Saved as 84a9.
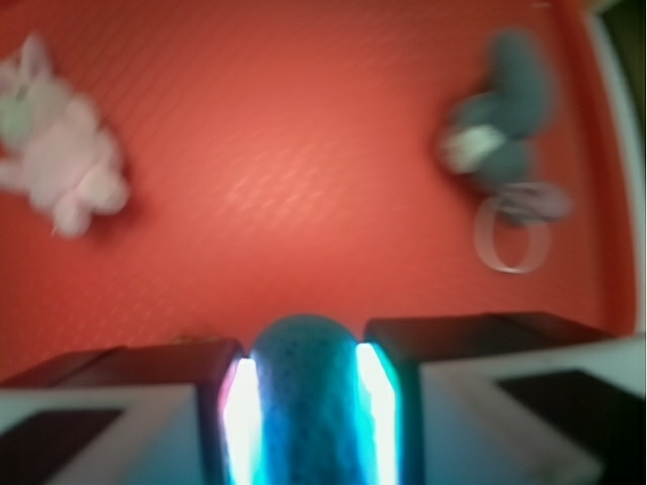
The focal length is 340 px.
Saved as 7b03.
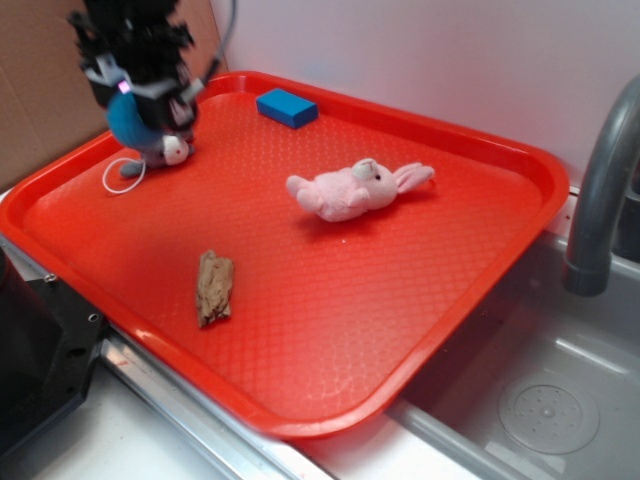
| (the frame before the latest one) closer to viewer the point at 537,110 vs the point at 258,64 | the point at 537,110 |
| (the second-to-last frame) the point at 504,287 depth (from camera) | 16.1 centimeters |
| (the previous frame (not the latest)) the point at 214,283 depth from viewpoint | 15.2 centimeters |
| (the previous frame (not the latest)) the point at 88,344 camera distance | 14.9 centimeters |
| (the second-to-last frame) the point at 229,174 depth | 15.2 centimeters |
